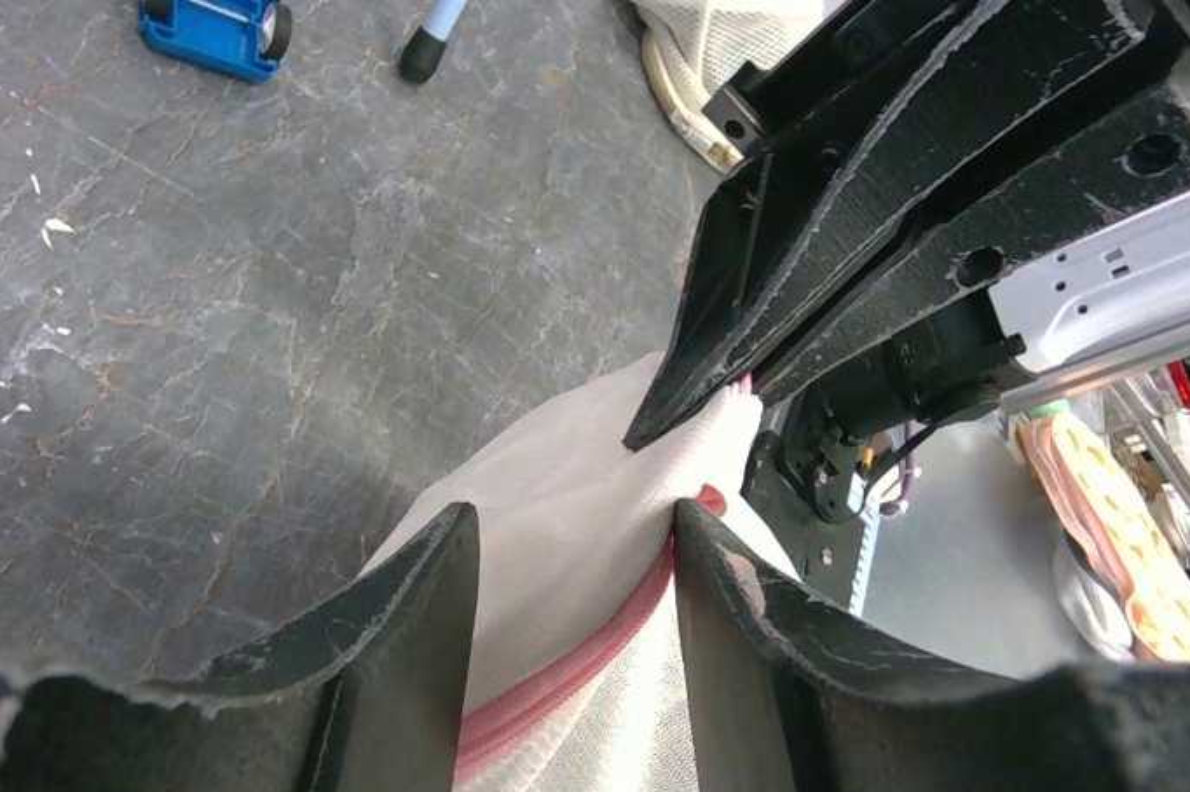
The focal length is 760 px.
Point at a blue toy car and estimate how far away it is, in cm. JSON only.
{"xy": [229, 35], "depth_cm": 33.2}
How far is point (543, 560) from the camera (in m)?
0.148
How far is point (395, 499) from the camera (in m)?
0.324
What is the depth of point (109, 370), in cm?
26.8
